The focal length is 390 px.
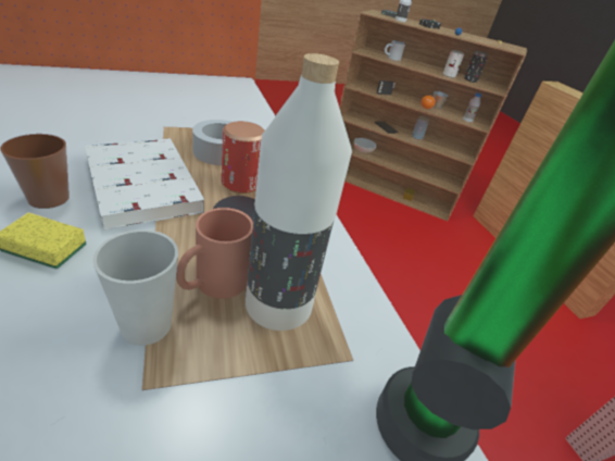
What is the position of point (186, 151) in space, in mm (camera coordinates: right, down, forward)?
(-246, -161, 785)

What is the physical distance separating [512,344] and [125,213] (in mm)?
518

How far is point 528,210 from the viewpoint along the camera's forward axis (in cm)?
24.3

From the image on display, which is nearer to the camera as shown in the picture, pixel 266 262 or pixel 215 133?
pixel 266 262

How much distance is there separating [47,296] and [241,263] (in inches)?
9.23

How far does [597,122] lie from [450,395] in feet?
0.743

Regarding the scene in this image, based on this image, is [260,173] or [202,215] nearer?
[260,173]

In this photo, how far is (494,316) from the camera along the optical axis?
0.914ft

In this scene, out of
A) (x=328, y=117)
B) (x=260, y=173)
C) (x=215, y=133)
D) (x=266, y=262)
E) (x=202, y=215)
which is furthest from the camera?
(x=215, y=133)

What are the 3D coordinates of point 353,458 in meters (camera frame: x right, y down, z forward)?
(0.044, 0.220, 0.384)

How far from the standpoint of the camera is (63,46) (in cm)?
100.1

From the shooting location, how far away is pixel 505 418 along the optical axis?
303mm

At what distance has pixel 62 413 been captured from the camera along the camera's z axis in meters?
0.372

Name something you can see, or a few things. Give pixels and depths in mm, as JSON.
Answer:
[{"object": "book", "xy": [141, 183], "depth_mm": 631}, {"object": "can", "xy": [240, 156], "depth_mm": 649}, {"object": "bottle", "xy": [297, 198], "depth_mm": 362}, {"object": "cup", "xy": [142, 298], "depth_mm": 380}]

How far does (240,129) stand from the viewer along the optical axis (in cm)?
65.2

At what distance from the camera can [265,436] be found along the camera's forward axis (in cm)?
38.6

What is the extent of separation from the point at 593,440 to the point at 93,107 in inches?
69.86

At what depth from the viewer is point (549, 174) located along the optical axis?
22.9cm
